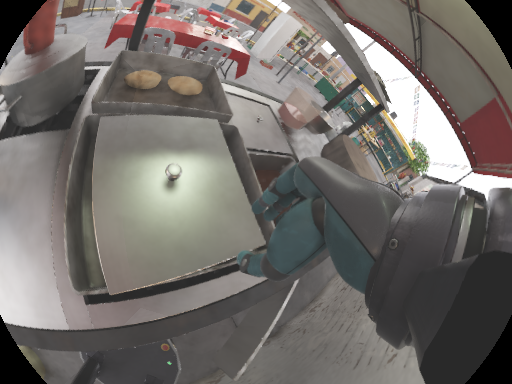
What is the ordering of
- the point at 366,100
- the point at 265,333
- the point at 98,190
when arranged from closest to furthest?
the point at 98,190
the point at 265,333
the point at 366,100

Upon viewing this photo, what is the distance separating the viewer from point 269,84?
3.699 meters

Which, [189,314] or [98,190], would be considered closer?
[98,190]

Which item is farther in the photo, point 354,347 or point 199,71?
point 354,347

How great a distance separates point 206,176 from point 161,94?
31.9cm

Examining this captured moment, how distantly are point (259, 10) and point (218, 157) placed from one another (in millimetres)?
18134

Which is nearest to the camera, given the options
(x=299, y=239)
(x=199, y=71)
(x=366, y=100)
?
(x=299, y=239)

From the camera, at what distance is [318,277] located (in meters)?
1.767

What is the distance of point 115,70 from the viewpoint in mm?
276

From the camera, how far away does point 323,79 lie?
7.272 meters

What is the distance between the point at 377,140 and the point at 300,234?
37.676ft

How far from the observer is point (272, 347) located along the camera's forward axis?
94.6 centimetres

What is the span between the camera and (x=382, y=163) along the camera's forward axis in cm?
868.8

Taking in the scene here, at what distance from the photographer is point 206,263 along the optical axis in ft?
0.665

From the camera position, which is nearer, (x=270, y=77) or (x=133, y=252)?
(x=133, y=252)

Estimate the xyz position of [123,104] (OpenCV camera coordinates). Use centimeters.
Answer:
(-25.0, -16.5, 22.5)

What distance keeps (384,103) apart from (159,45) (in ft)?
6.721

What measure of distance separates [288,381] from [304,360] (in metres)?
0.196

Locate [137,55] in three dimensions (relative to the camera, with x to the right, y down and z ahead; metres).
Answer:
(-0.354, -0.408, 0.305)

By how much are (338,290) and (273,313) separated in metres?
1.477

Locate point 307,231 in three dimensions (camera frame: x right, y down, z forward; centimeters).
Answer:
(2.5, 1.9, 7.8)

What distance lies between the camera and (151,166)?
214 mm

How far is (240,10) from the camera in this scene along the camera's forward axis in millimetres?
8665
